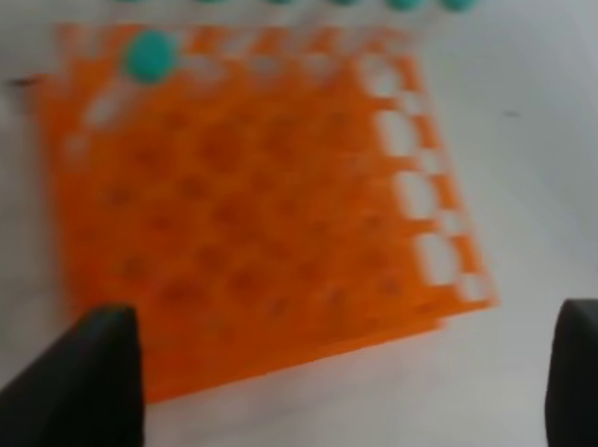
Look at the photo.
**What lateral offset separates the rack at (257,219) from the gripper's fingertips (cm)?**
3.4 centimetres to the left

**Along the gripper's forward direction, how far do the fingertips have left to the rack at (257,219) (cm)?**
28.8 centimetres

